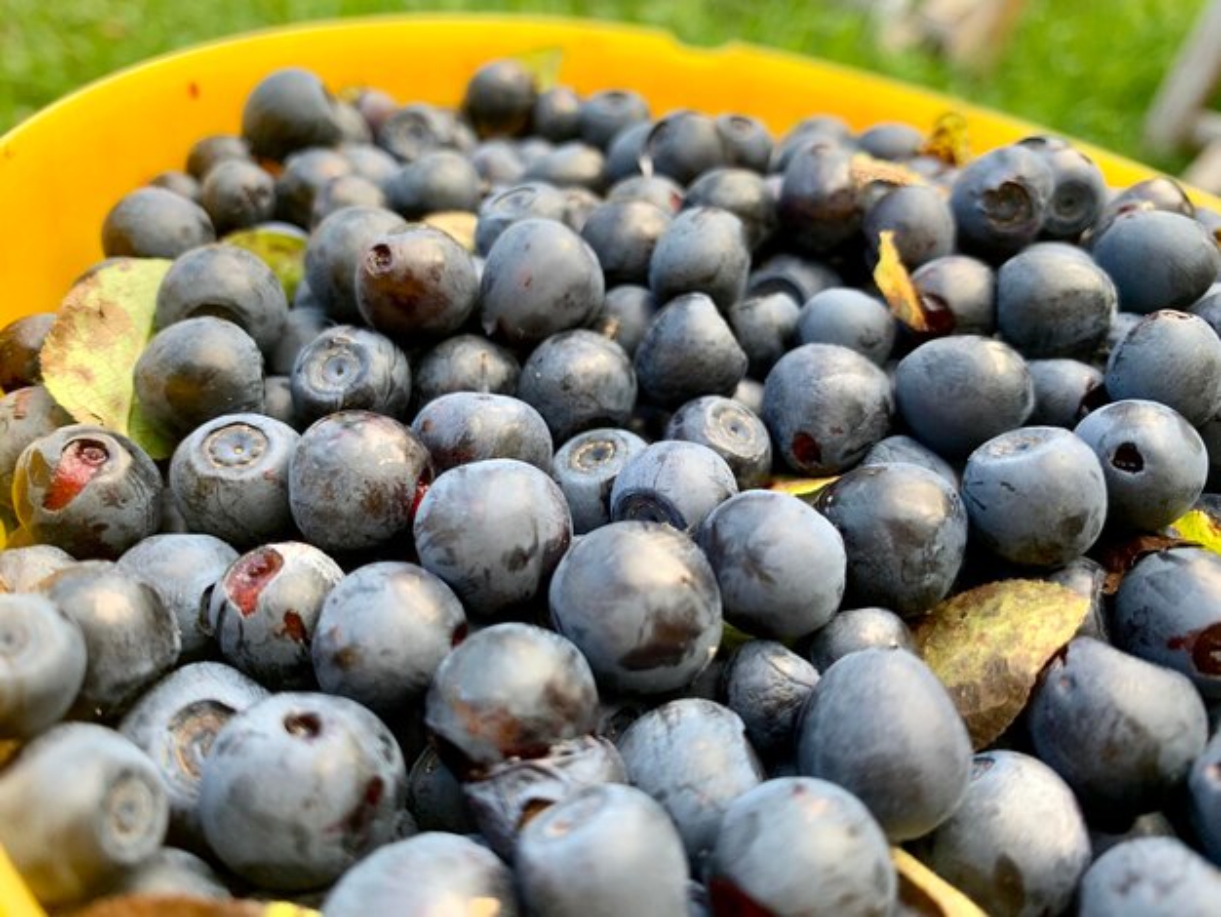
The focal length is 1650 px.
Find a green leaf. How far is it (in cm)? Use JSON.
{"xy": [106, 346], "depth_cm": 11.1}
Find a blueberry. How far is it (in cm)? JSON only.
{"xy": [301, 791], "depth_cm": 8.0}
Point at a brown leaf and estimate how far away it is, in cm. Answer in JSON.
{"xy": [997, 646], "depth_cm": 9.2}
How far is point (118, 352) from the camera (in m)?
0.112
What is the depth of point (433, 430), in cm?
10.1
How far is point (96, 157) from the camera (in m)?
0.131
